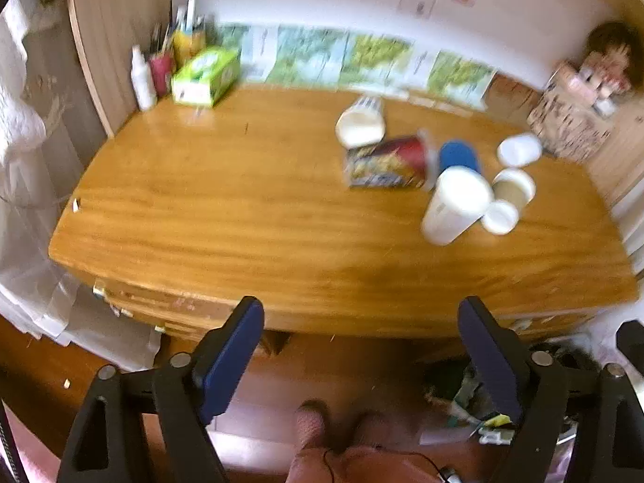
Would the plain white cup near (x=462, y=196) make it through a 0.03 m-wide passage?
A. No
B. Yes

A

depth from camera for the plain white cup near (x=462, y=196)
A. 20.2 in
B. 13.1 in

B

